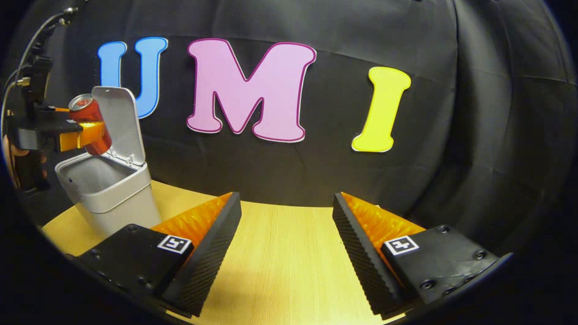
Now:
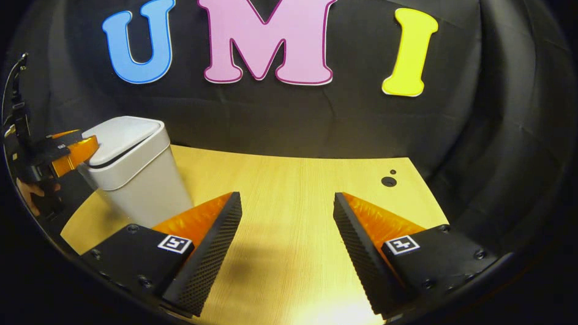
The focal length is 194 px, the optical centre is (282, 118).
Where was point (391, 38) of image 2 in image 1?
[363, 98]
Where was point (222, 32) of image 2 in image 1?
[207, 83]
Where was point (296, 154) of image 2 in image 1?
[267, 201]
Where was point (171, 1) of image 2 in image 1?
[164, 43]
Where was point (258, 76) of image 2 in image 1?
[236, 130]
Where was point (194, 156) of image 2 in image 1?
[172, 194]
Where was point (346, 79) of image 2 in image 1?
[317, 137]
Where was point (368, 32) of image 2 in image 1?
[341, 92]
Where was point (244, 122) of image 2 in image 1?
[220, 169]
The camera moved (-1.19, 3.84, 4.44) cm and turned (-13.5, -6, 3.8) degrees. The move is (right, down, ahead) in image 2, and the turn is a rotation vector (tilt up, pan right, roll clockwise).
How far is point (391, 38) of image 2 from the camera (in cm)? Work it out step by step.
Same point in image 1: (363, 98)
Lens distortion: too large to triangulate
Estimated depth: about 39.0 cm
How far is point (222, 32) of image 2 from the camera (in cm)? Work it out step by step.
Same point in image 1: (207, 83)
Lens distortion: too large to triangulate
Estimated depth: about 40.9 cm
